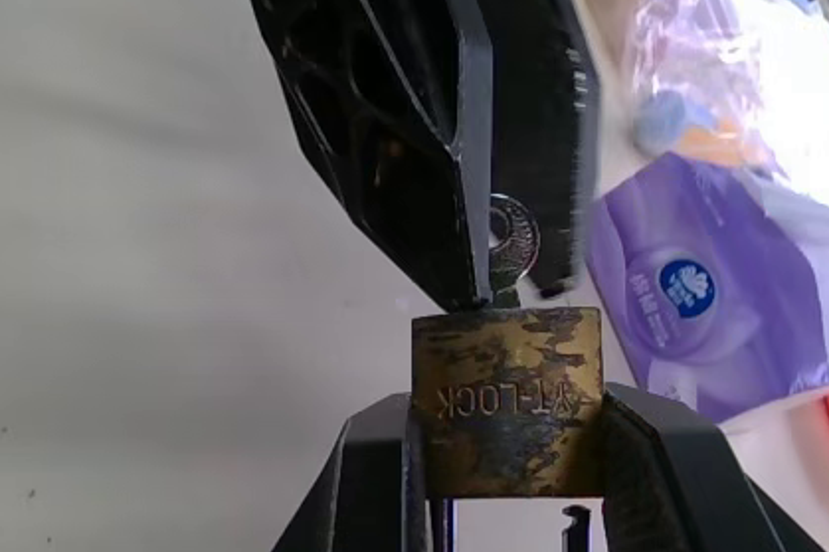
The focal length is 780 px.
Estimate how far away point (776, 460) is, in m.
0.342
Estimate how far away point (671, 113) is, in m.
0.334
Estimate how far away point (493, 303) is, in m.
0.108
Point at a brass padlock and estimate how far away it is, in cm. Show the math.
Position in the image: (505, 378)
Opposite edges: (414, 404), (600, 401)
Span in the image = sqrt((600 - 414)**2 + (404 - 401)**2) = 186 px
True span ~ 2.3 cm
Depth = focal length * true span / span in the image = 780 * 2.3 / 186 = 9.6 cm
